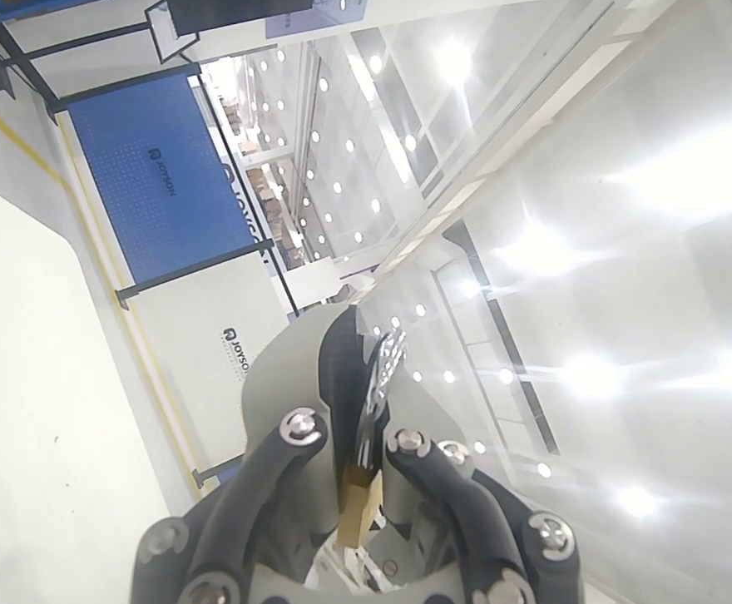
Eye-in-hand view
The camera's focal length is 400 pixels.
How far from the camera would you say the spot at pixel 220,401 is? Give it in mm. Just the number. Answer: 2897
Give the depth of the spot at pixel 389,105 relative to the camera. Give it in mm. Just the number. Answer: 6599
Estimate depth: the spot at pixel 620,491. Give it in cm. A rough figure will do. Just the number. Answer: 518
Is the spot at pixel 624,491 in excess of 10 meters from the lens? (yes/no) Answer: no
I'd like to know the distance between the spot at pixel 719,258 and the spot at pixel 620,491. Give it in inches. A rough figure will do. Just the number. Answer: 130
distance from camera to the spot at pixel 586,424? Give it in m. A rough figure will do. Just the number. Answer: 5.53
